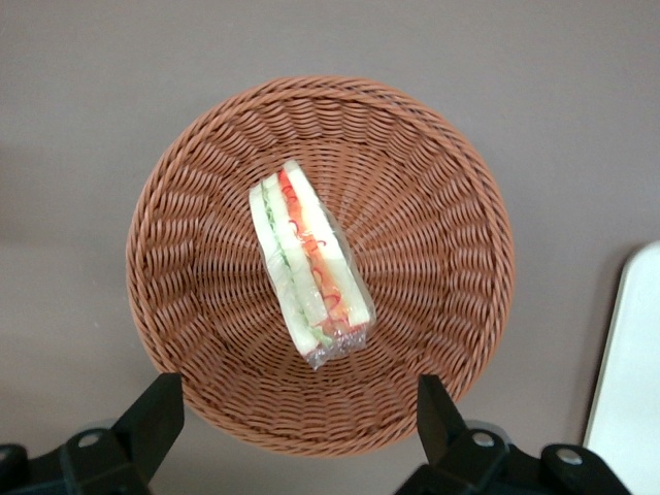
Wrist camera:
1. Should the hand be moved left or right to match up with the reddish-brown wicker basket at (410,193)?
right
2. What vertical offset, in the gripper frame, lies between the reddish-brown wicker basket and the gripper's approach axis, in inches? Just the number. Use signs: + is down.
-2.9
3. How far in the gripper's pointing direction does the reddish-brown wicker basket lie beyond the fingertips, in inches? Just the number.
7.3
